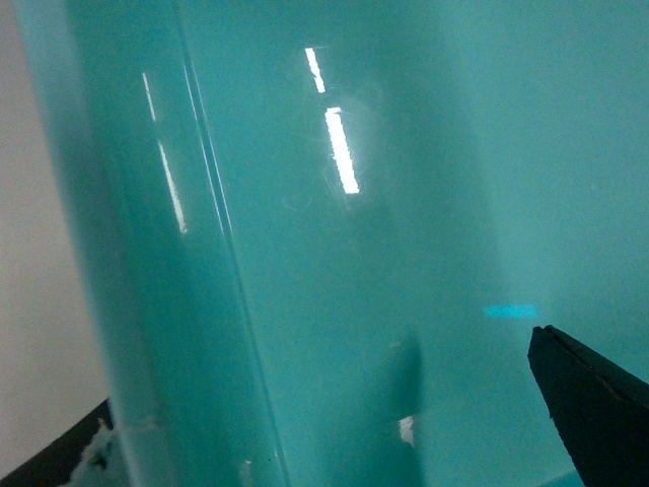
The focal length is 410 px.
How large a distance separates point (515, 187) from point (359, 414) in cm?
9.9

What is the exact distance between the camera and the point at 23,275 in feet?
0.412

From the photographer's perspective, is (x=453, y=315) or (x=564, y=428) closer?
(x=564, y=428)

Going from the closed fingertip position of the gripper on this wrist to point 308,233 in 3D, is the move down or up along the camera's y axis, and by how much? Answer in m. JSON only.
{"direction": "up", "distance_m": 0.028}

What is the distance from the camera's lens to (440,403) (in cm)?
14.1

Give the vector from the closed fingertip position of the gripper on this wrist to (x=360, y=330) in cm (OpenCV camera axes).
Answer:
(0.1, 0.4, 3.7)

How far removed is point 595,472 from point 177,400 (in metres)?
0.089

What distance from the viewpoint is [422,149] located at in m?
0.146

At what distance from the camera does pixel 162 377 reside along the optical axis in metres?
0.082

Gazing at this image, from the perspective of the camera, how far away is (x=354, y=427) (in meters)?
0.134

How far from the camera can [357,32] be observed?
143mm

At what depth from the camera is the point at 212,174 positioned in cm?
13.1

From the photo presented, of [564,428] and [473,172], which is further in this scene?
[473,172]

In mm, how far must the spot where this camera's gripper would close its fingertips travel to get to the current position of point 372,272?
43

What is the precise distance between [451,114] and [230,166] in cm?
8.2

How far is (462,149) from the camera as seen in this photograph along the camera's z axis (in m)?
0.148

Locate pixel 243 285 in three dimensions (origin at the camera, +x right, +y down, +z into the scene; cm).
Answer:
(-2.8, 1.1, 13.2)

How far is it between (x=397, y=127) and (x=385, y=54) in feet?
0.087

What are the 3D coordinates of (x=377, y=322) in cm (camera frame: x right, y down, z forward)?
(1.6, 2.4, 13.9)

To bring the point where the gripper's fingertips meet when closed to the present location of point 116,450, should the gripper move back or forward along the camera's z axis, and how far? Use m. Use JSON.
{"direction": "back", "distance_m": 0.031}

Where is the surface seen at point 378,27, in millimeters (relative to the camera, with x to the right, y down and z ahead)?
(17, -80, 144)

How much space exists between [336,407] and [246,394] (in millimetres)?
29

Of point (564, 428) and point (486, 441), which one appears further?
point (486, 441)

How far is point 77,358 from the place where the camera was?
12.8cm
